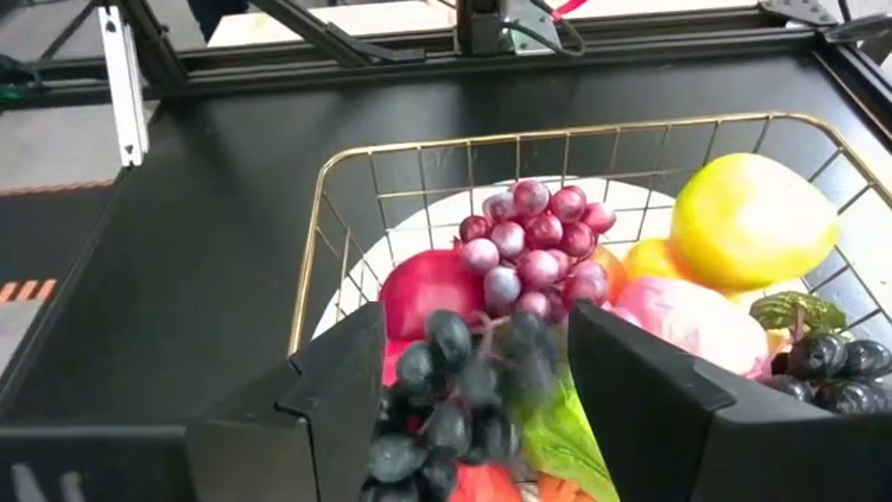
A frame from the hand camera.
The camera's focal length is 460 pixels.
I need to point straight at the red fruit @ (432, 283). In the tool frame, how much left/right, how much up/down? left 1.7 cm and down 5.6 cm
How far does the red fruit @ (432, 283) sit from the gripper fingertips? 15.5 cm
